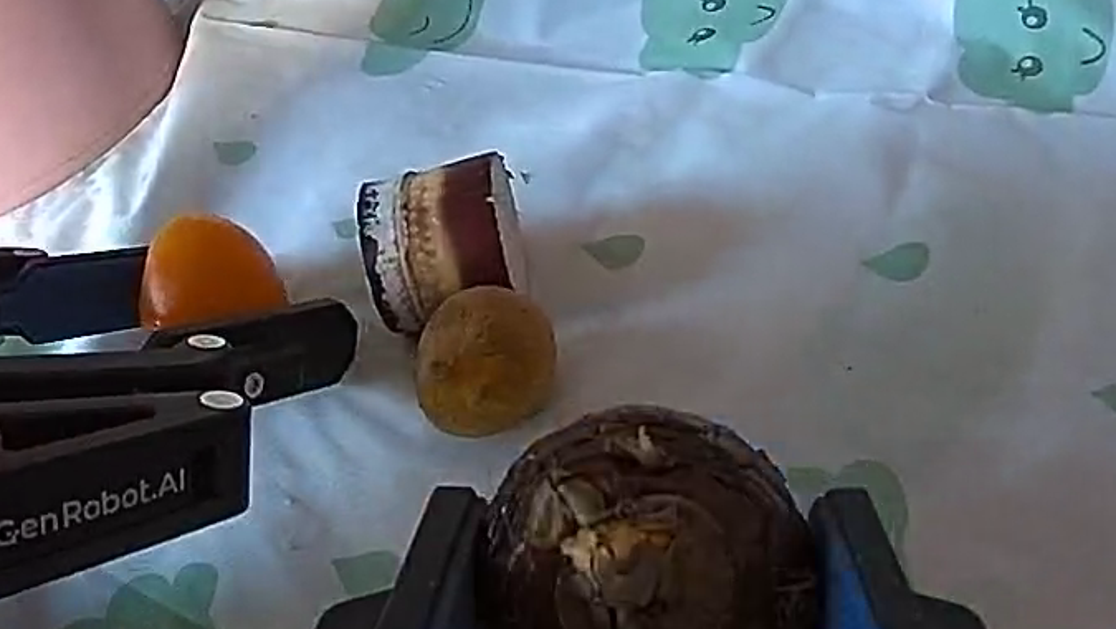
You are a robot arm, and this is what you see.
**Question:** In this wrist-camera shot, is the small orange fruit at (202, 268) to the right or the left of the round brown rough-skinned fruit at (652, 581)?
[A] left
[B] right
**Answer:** [A] left

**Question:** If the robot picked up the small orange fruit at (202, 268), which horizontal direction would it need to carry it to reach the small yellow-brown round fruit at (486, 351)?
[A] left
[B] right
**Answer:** [B] right

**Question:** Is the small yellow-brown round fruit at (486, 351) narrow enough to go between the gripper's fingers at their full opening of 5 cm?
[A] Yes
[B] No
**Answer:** [A] Yes

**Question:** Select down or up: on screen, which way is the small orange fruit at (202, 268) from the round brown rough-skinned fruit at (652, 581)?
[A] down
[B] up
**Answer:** [B] up

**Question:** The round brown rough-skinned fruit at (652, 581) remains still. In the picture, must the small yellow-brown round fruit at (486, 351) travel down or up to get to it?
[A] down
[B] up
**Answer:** [A] down

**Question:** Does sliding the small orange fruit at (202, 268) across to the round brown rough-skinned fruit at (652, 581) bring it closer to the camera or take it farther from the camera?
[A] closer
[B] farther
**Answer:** [A] closer

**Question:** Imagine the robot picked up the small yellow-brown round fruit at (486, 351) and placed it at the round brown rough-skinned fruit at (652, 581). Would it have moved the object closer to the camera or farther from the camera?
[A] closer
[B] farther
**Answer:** [A] closer

